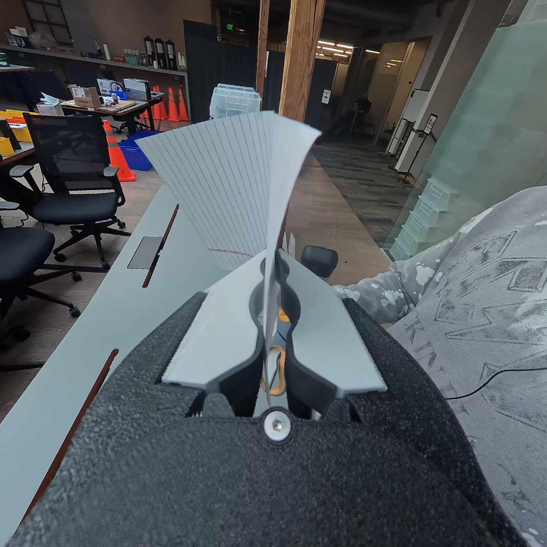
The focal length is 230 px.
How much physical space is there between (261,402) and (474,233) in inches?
24.53

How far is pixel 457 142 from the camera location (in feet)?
6.247

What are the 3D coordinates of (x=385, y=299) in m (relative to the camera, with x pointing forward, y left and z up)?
(0.479, -0.231, -0.053)

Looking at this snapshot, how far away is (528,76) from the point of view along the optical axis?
1.419 metres

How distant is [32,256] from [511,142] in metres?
3.040

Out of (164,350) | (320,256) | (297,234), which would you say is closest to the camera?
(164,350)

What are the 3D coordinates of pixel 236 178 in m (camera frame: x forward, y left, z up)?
(0.165, 0.026, 0.067)

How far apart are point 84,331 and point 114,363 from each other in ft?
0.563

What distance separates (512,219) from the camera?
1.047 ft

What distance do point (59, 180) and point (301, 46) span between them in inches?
83.49

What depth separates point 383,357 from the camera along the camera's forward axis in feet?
0.234

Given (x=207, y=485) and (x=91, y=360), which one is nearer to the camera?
(x=207, y=485)

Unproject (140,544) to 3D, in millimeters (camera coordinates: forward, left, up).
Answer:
(37, 21, -43)

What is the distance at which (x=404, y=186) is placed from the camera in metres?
4.687

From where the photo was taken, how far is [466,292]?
0.310 metres

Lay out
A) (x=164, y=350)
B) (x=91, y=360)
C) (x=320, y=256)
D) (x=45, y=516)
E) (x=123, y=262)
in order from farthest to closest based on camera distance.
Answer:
(x=123, y=262) > (x=91, y=360) > (x=320, y=256) > (x=164, y=350) > (x=45, y=516)

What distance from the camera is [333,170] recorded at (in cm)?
492.1

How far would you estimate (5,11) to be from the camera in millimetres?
4760

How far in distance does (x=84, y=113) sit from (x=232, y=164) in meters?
4.568

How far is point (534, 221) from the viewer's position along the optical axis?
297 mm

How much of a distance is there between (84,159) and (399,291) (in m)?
2.543

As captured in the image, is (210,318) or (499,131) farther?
(499,131)

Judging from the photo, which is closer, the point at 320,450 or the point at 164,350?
the point at 320,450
